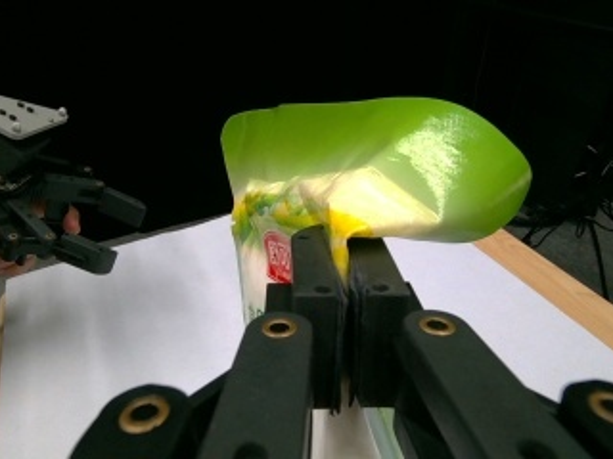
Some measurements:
Operator: Camera distance of the spot at x=37, y=276?
1: 9.2 inches 2: 18.4 inches
Robot: 2
Operator: I wonder if the spot at x=227, y=356 is further away from the camera than the spot at x=590, y=276.
1: No 2: Yes
Robot: 1
Operator: For this image, determine the depth of the spot at x=552, y=306.
1: 8.2 inches 2: 16.6 inches
Robot: 2
